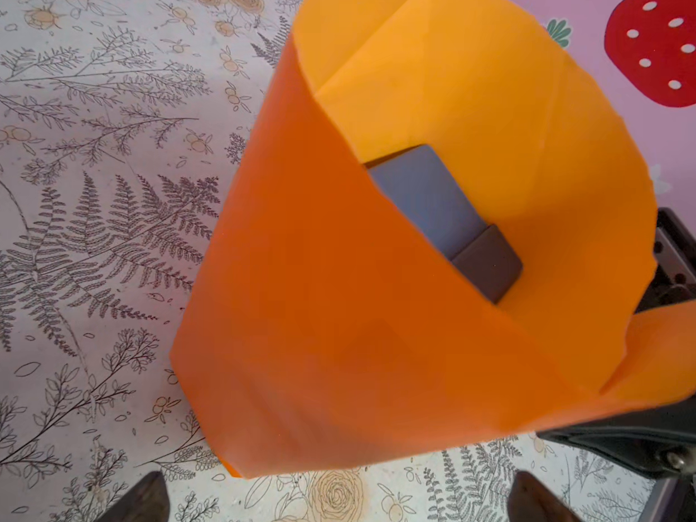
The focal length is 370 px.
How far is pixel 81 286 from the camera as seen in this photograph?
0.213 metres

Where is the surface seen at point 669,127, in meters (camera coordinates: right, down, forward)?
(0.478, -0.184, 0.574)

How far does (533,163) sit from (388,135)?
2.66 inches

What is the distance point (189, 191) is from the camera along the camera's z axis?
0.885 ft

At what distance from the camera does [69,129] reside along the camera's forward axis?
24.8cm

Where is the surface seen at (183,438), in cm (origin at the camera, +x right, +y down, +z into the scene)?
(-9.2, 9.3, 20.5)

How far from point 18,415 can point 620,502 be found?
0.462 metres

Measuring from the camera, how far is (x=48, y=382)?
18.8 centimetres

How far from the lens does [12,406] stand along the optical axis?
0.178m

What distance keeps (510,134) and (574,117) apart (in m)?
0.025

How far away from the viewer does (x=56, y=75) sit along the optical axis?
0.260 metres

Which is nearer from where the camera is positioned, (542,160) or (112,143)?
(542,160)

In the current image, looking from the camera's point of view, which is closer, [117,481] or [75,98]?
[117,481]

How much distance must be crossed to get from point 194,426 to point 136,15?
30.9 cm

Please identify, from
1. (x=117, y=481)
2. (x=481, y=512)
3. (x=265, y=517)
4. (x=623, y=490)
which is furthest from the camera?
(x=623, y=490)

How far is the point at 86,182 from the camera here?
0.239 m

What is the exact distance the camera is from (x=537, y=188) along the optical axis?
0.176 m

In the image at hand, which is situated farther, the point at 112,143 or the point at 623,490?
the point at 623,490

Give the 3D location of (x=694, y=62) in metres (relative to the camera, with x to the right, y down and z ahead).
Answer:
(0.479, -0.256, 0.540)

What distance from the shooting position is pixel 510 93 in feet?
0.552

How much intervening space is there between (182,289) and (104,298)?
0.043 metres

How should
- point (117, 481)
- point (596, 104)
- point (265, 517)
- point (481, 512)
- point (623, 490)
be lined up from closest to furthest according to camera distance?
point (596, 104), point (117, 481), point (265, 517), point (481, 512), point (623, 490)

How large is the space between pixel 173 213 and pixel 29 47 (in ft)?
0.482
